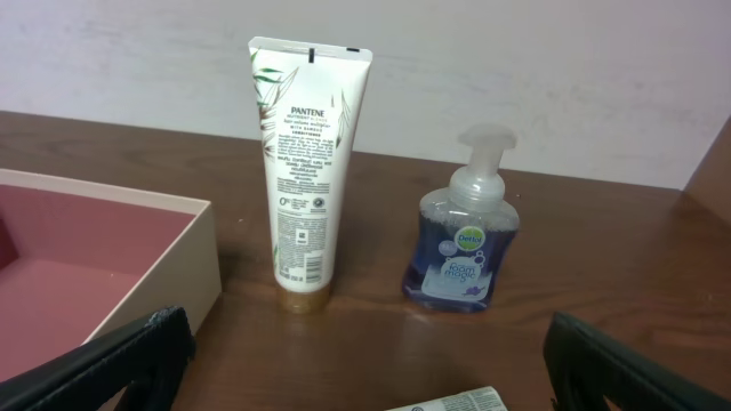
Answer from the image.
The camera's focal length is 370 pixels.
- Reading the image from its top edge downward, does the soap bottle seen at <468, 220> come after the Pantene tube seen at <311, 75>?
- yes
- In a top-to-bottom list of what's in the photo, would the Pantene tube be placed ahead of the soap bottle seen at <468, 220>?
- yes
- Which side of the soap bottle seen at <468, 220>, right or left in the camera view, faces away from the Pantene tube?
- right
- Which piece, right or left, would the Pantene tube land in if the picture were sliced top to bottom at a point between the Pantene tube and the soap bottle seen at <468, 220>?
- left
